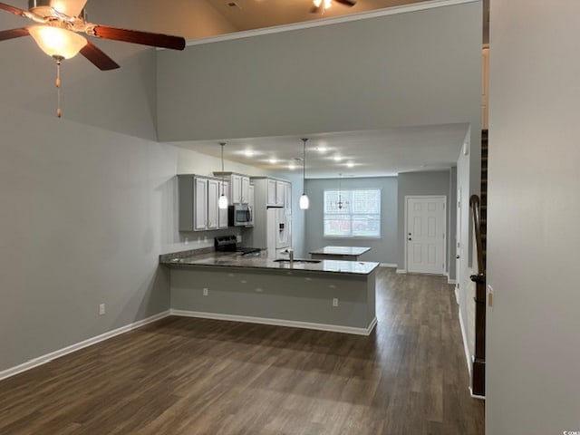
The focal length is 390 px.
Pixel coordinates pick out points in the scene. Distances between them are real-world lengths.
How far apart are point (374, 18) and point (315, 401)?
431 centimetres

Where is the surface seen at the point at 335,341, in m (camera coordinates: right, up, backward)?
(0.59, -1.59, -4.97)

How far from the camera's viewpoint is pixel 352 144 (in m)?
5.95

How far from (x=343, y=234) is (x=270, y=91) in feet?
24.0

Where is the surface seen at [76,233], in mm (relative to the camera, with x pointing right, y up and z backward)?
(-2549, -189, -4625)

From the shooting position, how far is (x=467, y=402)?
3375mm

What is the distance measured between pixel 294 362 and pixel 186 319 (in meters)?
2.41

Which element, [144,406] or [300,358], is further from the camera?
[300,358]

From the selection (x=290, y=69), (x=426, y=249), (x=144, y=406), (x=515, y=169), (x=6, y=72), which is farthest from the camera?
(x=426, y=249)

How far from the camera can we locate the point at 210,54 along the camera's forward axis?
5566 millimetres

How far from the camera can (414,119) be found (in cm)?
460

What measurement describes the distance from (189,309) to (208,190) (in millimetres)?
2016

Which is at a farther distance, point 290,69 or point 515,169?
point 290,69

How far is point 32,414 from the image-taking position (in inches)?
125

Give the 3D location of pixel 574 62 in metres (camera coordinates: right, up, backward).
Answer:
(0.73, 0.40, -1.00)

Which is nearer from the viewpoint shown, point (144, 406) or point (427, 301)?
point (144, 406)

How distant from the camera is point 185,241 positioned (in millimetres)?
6672

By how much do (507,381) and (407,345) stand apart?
3.36m

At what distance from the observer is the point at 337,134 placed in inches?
204

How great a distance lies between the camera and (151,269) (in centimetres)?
590

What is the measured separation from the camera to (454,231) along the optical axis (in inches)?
341

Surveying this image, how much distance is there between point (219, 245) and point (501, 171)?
243 inches

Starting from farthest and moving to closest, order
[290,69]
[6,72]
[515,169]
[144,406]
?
[290,69] > [6,72] > [144,406] > [515,169]
